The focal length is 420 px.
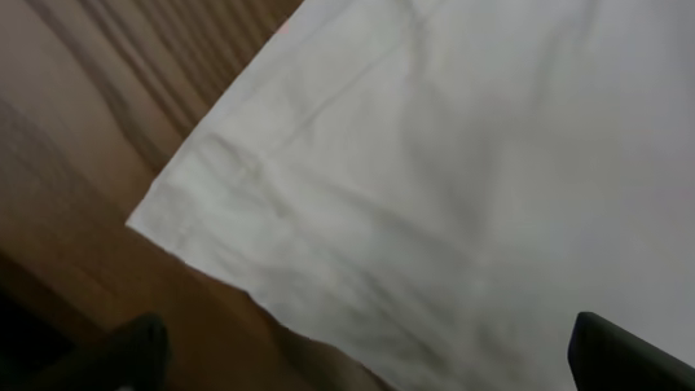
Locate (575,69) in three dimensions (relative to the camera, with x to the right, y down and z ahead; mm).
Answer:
(100, -55, 177)

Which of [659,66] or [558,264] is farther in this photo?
[558,264]

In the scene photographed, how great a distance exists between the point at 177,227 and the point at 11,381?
10.9 cm

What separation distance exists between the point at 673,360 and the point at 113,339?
0.099 meters

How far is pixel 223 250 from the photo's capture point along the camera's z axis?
0.705 ft

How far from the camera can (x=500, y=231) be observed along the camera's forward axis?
8.21 inches

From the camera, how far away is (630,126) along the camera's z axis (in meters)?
0.186

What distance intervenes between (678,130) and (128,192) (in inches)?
10.26

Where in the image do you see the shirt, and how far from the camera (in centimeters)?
(514, 145), 19.1 centimeters

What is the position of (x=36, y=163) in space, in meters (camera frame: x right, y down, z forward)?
(-0.141, -0.015, 0.198)

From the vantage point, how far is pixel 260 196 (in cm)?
20.3

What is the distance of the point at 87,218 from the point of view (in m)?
0.209

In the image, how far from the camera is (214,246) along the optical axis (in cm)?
21.4

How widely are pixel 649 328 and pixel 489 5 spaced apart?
20.2 centimetres

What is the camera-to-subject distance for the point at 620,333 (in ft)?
0.258

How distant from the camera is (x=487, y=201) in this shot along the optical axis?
0.202 meters

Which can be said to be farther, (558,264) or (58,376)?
(558,264)

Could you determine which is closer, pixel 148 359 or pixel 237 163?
pixel 148 359
